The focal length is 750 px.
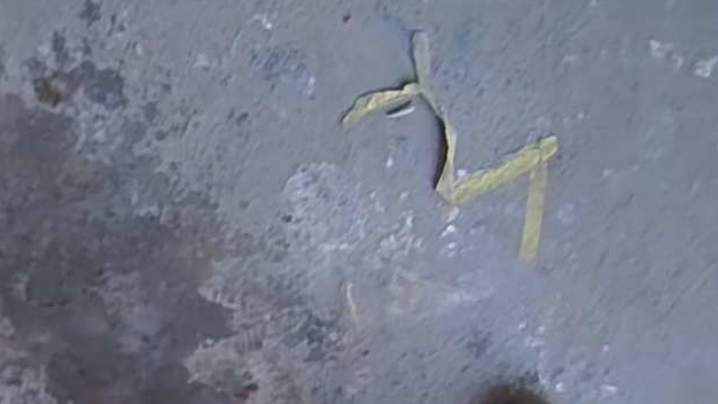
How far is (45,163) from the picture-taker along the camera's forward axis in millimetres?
694

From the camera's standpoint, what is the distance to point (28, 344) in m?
0.712

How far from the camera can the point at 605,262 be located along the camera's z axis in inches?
25.80

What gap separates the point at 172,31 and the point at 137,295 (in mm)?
243

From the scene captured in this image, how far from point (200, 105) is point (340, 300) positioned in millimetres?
215

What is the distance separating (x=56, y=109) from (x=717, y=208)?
1.952 ft

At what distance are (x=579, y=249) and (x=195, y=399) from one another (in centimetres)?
37.8

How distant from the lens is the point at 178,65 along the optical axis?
672mm

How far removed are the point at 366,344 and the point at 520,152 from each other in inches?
8.67

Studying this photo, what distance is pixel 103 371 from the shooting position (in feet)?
2.313

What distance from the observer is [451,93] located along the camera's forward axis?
648 millimetres

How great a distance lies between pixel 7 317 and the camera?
0.712 metres

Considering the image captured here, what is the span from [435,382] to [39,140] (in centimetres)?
42.4

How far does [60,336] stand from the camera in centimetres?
70.8

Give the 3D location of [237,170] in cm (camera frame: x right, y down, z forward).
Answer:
(-10.9, -2.8, 67.5)

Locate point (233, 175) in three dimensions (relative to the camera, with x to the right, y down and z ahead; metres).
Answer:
(-0.113, -0.024, 0.675)

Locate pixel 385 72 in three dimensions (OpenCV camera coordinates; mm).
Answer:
(23, -112, 651)

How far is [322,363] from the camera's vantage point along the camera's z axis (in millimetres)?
686
